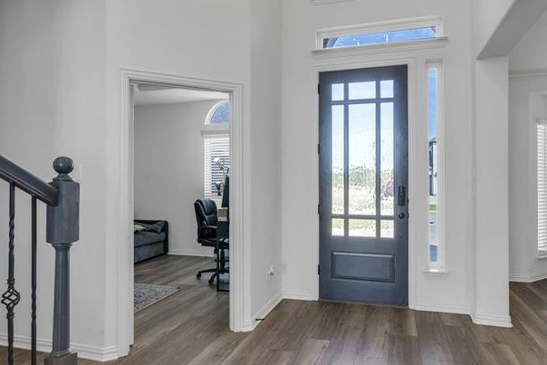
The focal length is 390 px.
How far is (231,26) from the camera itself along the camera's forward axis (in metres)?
3.31

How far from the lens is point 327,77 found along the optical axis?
4.01m

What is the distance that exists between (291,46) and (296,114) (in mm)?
714

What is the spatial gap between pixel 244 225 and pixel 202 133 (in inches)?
148

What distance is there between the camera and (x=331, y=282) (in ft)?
13.2

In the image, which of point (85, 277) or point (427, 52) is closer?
point (85, 277)

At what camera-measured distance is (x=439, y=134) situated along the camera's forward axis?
12.1 feet

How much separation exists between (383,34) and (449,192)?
1.69 metres

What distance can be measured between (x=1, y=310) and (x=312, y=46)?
3579 millimetres

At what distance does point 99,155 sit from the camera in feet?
9.46

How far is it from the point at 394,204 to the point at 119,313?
257 centimetres

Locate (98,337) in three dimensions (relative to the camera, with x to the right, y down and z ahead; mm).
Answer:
(-1236, 1095, 2861)

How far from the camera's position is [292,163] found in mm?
4098

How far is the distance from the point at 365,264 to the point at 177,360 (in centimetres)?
198

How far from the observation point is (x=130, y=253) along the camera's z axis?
3012 mm

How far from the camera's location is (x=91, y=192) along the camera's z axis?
2.89 m

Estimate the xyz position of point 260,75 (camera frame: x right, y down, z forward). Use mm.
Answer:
(-114, -968, 3552)

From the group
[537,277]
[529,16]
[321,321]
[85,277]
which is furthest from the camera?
[537,277]

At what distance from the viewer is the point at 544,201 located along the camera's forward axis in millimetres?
4838

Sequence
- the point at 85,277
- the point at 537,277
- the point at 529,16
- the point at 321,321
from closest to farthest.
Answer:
the point at 529,16
the point at 85,277
the point at 321,321
the point at 537,277

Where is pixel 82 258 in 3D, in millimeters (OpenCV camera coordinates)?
(-1370, 546, 2910)

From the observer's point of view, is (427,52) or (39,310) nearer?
(39,310)

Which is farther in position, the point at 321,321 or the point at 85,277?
the point at 321,321
